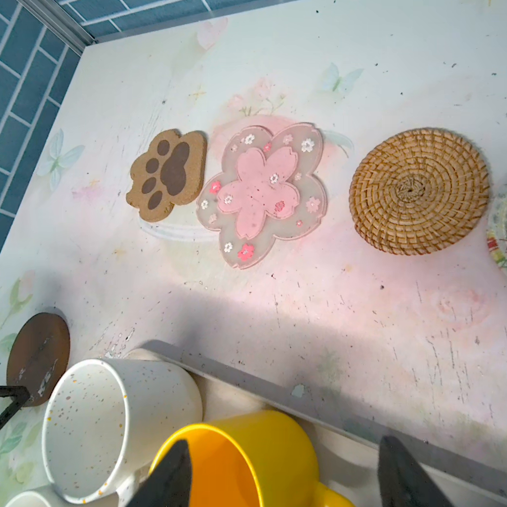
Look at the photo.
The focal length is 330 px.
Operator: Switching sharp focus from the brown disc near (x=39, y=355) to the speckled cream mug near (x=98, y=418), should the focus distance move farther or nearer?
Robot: nearer
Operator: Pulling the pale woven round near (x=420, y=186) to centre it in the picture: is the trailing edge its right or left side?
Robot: right
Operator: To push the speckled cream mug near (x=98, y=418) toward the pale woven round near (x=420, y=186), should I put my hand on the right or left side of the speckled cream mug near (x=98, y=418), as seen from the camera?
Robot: left
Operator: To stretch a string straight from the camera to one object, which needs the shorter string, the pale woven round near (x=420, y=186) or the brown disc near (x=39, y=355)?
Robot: the pale woven round
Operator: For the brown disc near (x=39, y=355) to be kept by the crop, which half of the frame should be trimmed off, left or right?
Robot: right
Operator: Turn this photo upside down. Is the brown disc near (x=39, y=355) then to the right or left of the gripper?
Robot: right
